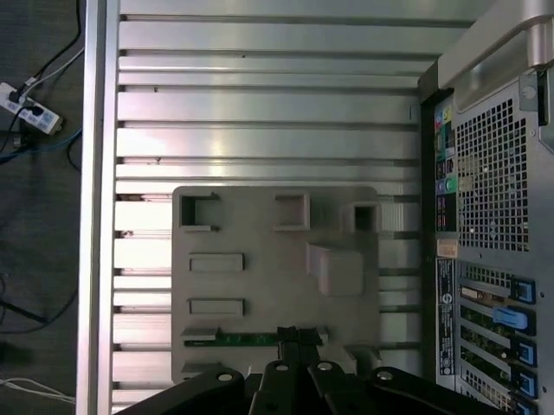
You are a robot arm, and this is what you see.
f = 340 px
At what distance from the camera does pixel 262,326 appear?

14.0 inches

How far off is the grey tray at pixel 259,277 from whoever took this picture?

14.1 inches

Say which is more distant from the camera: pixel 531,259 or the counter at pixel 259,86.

the counter at pixel 259,86

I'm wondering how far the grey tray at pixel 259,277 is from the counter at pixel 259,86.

8.1 inches

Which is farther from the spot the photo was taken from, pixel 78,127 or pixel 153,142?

pixel 78,127

